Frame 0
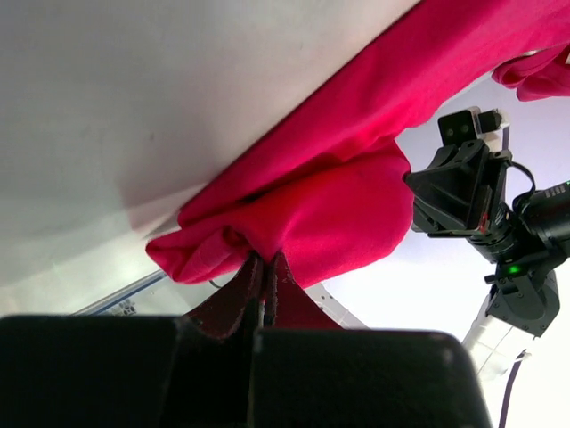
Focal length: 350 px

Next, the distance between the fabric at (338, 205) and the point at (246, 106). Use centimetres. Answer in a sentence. Measured in 3D, the distance from the fabric at (338, 205) to the point at (246, 106) is 10.6 cm.
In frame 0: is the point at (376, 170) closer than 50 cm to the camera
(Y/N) Y.
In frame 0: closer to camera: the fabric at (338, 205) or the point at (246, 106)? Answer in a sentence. Weighing the fabric at (338, 205) against the point at (246, 106) for camera distance, the nearer is the point at (246, 106).
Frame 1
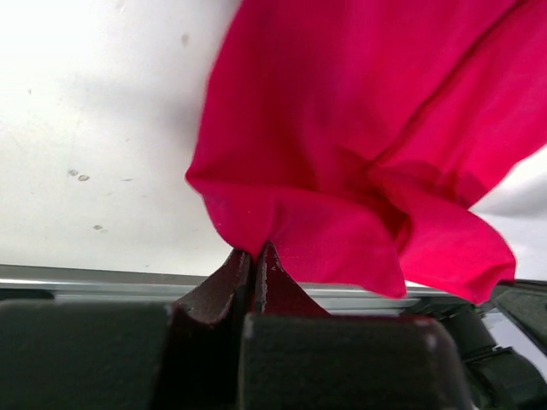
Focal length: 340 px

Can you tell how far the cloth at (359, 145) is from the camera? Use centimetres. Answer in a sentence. Along the camera's viewing axis, the cloth at (359, 145) is 18.4 cm out.
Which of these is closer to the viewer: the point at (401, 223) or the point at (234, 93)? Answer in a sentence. Out of the point at (401, 223) and the point at (234, 93), closest to the camera is the point at (234, 93).
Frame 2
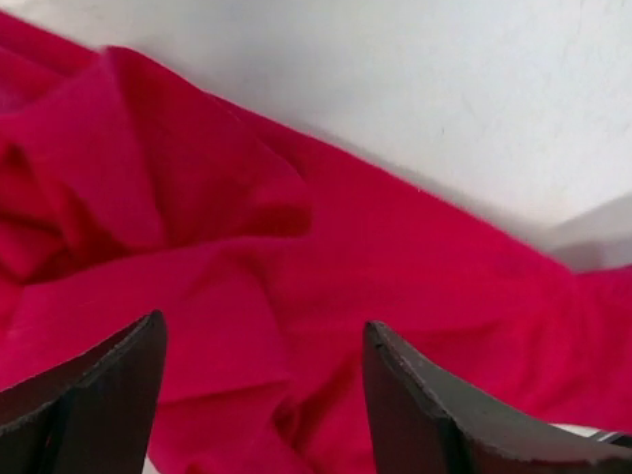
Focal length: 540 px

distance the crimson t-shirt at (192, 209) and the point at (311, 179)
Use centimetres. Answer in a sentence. The segment joining the crimson t-shirt at (192, 209) and the point at (311, 179) has a length of 6.4 cm.
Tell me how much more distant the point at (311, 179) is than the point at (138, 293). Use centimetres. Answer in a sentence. The extra depth of the point at (311, 179) over the point at (138, 293) is 6.4 cm.
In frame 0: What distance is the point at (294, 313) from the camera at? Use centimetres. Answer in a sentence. In camera coordinates, the point at (294, 313) has a depth of 8.3 cm.
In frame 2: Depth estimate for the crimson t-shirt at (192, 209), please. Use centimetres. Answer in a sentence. The camera is separated from the crimson t-shirt at (192, 209) by 21.4 cm.
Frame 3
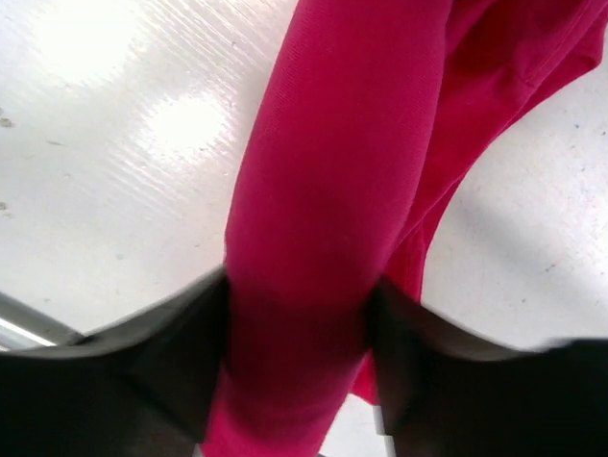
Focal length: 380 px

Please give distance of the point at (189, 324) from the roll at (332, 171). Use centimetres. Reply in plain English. Straight-line distance, the point at (189, 324) to the roll at (332, 171): 5.7 cm.
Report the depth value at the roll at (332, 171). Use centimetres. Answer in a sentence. In this image, the depth of the roll at (332, 171) is roughly 10.8 cm.
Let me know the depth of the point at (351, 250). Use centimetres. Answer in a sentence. Relative to the camera, the point at (351, 250) sits at a depth of 11.4 cm.
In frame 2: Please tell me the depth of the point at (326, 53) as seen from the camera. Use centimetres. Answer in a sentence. From the lens, the point at (326, 53) is about 24.0 cm away.
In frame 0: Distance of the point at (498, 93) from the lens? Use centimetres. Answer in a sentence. The z-distance from the camera to the point at (498, 93) is 65.3 cm.
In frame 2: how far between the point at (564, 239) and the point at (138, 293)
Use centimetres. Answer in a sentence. The 3D distance between the point at (564, 239) and the point at (138, 293) comes to 26.9 cm.
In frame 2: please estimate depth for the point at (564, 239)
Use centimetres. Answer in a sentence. The estimated depth of the point at (564, 239) from the camera is 34.3 cm.
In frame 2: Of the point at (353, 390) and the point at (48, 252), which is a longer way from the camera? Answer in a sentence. When the point at (353, 390) and the point at (48, 252) are compared by camera distance, the farther is the point at (353, 390).
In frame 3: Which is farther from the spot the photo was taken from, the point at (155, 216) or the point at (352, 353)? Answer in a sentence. Of the point at (155, 216) and the point at (352, 353), the camera is farther from the point at (155, 216).
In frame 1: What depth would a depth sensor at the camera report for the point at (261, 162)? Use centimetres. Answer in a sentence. From where the picture was taken, the point at (261, 162) is about 16.7 cm away.
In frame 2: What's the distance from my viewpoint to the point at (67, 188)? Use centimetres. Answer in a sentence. The point at (67, 188) has a depth from the camera of 18.4 cm.
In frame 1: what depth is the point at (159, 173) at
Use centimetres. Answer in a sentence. The point at (159, 173) lies at roughly 17.1 cm from the camera.
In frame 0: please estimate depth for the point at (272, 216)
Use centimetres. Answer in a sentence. The estimated depth of the point at (272, 216) from the camera is 14.9 cm.
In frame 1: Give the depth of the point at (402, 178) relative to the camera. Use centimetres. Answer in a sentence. The point at (402, 178) sits 21.0 cm from the camera.
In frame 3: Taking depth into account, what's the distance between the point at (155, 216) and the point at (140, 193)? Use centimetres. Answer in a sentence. The distance separating the point at (155, 216) and the point at (140, 193) is roughly 1.2 cm.
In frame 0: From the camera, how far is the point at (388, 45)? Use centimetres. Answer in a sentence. The camera is separated from the point at (388, 45) by 11.9 cm.
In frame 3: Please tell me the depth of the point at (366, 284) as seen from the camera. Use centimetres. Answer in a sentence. The point at (366, 284) sits 12.0 cm from the camera.
